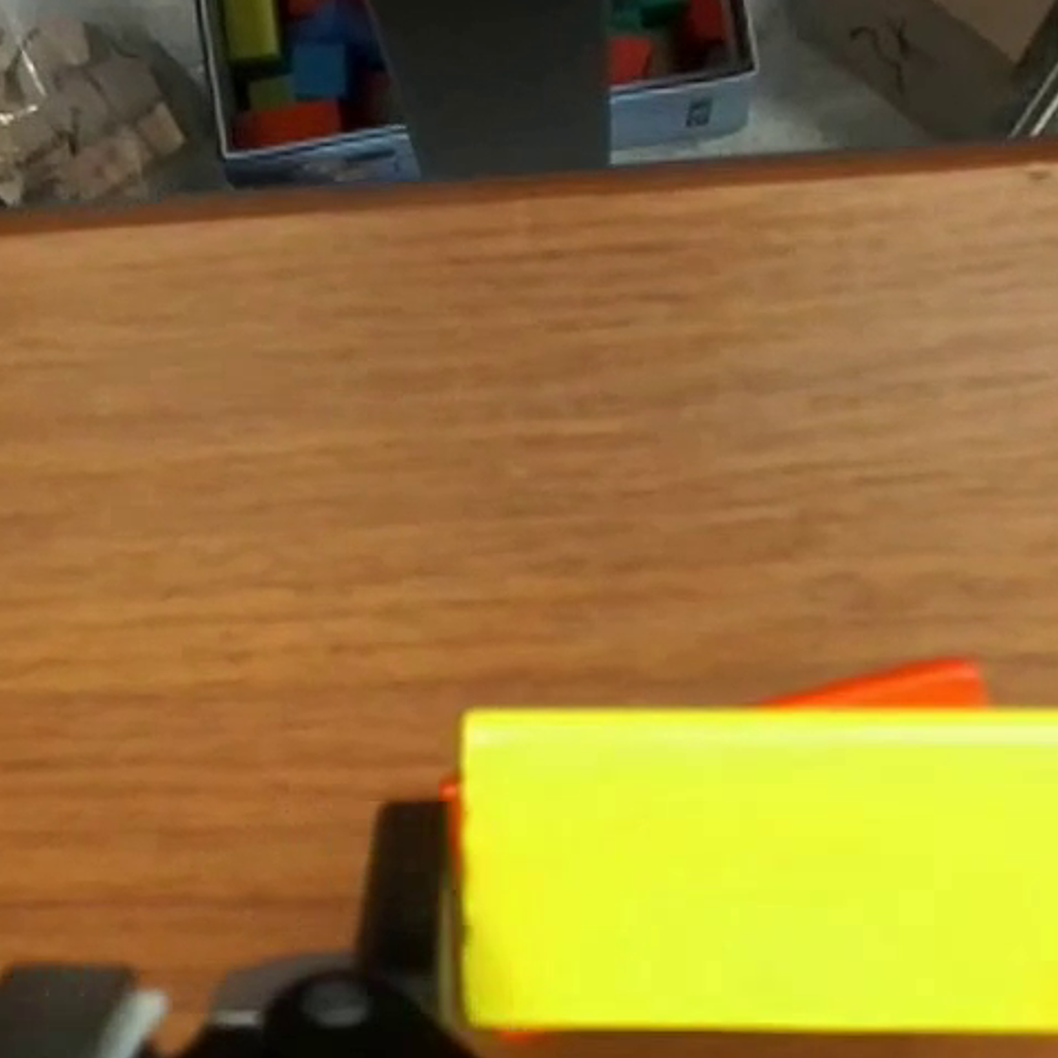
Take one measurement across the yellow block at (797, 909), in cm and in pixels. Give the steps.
Real size: about 3.3 cm
Endpoints: (797, 707), (797, 1032)
Size in the image = 1032 - 707 = 325 px
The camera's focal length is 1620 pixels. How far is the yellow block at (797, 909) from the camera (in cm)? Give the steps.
Distance = focal length * real size / size in the image = 1620 * 3.3 / 325 = 16.4 cm
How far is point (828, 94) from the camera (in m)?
0.952
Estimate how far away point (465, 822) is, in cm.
16.5
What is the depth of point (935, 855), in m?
0.161
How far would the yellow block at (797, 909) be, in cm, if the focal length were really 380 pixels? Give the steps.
Distance = focal length * real size / size in the image = 380 * 3.3 / 325 = 3.9 cm
